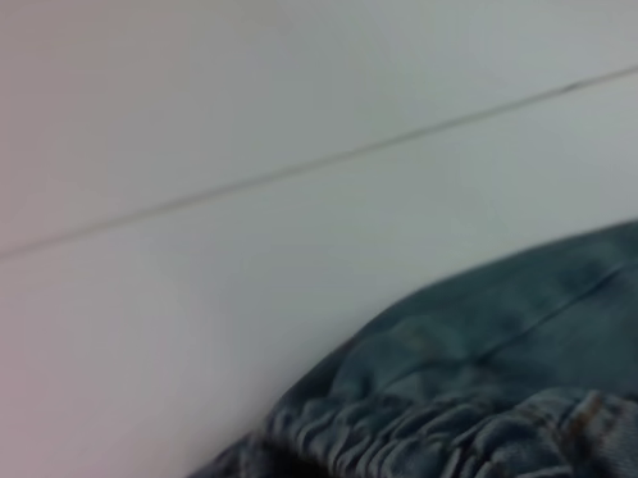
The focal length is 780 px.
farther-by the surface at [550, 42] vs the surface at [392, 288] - 0.217 m
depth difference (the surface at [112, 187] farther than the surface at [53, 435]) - 0.102 m
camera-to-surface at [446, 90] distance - 0.490 m
